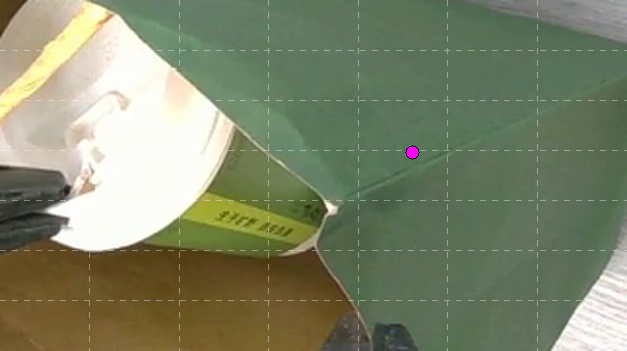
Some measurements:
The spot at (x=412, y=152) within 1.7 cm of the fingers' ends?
nope

